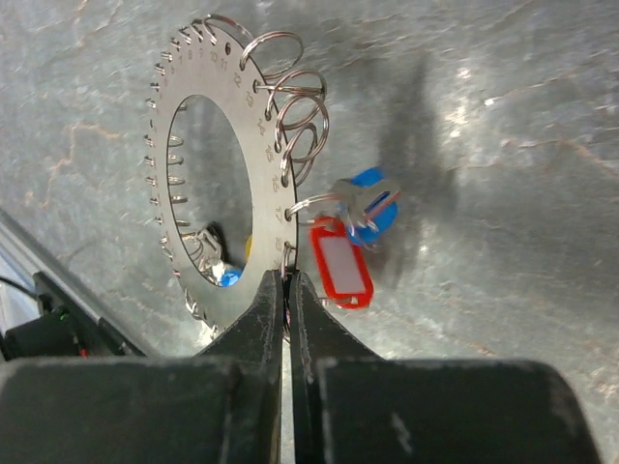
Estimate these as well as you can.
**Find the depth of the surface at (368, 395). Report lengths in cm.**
Approx. 3.2cm

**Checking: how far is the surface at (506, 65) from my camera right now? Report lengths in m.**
Approx. 0.143m

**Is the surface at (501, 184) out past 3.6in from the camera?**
Yes

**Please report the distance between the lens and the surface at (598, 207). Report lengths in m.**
Approx. 0.138m

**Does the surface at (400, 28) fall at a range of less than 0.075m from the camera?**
No

